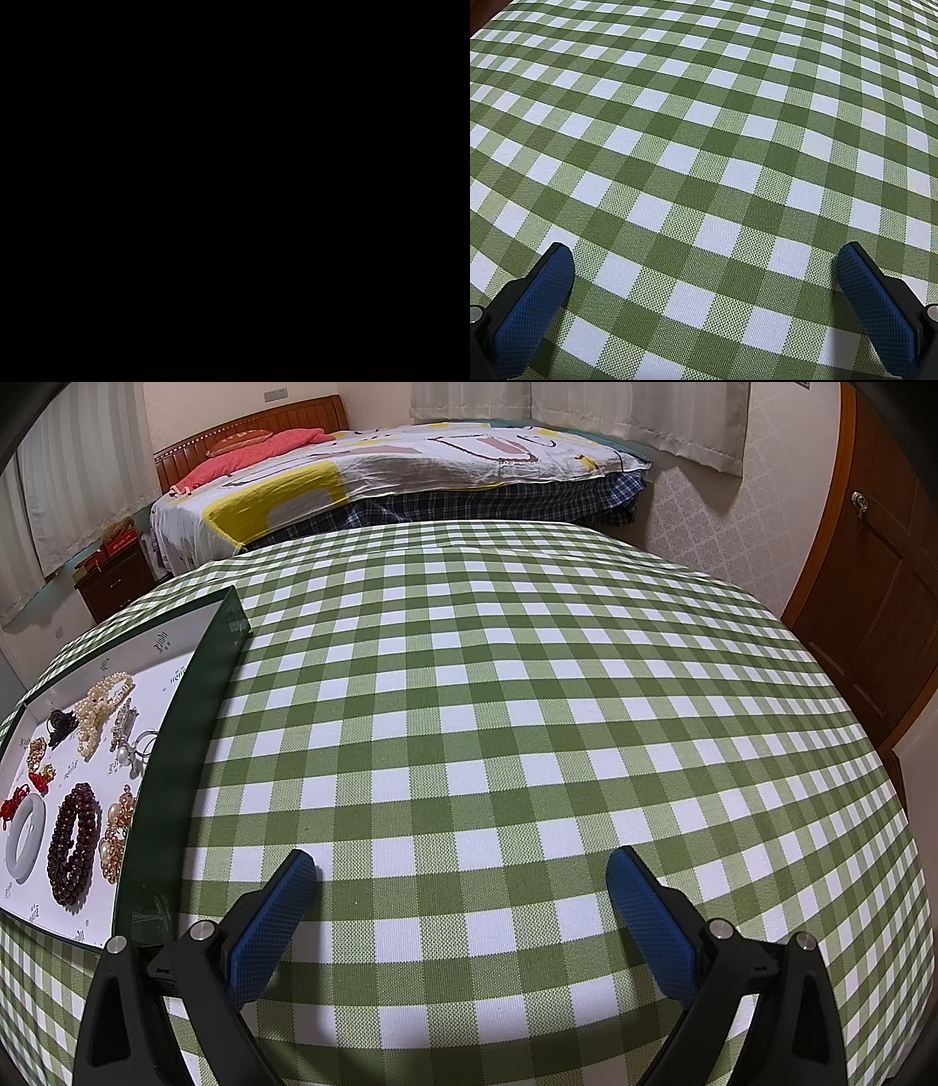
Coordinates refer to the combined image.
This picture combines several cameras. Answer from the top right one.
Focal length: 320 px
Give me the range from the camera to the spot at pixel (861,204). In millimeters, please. 128 millimeters
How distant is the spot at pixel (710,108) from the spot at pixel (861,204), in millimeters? 86 millimeters
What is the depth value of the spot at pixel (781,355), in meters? 0.099 meters
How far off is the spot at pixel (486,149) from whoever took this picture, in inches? 5.6 inches
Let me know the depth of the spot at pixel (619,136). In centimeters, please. 14.7 centimeters
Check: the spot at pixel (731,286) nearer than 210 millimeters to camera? yes
